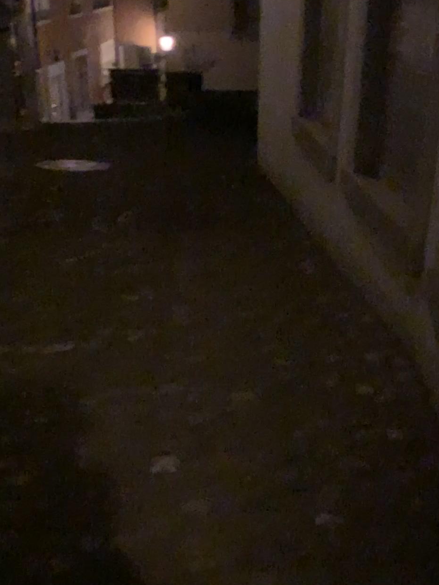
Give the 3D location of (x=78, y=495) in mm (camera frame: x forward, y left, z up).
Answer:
(2203, 419, -606)

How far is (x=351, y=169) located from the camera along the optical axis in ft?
12.7

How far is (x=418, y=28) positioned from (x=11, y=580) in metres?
2.62

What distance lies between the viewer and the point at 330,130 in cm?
438

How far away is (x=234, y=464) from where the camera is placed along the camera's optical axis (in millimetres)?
2353

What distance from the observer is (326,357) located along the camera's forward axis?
10.2 ft

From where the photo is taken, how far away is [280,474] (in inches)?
90.3

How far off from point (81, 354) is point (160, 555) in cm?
135

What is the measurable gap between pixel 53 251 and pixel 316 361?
6.85 feet

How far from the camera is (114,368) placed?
3032 millimetres

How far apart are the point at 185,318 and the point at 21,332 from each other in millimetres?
751

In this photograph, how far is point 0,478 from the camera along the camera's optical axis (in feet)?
7.50

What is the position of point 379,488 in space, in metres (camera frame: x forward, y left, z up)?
(2.21, -0.48, -0.59)

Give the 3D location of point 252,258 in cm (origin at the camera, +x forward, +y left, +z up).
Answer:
(444, -20, 20)

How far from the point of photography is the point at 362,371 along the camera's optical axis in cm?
298

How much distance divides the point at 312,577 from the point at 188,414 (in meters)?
0.93

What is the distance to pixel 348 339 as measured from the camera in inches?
129
